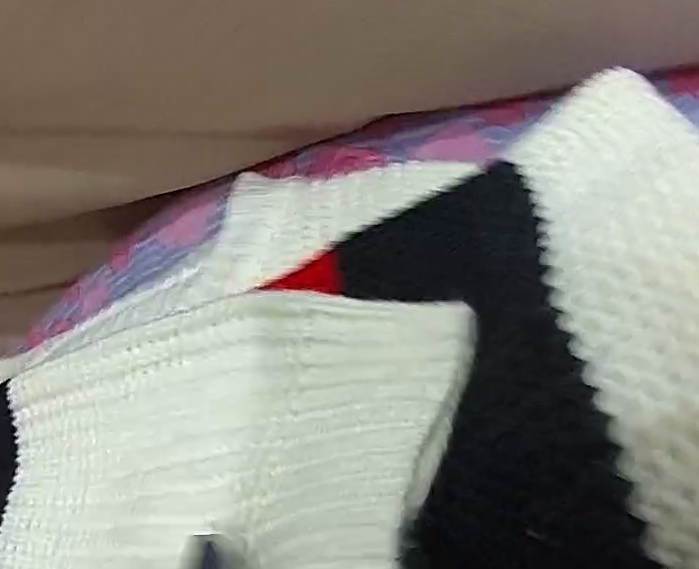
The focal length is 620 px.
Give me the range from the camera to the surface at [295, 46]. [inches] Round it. The depth is 8 inches.
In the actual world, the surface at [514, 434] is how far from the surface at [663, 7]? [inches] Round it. I'd say 6 inches.
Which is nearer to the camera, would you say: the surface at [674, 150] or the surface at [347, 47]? It looks like the surface at [674, 150] is nearer.
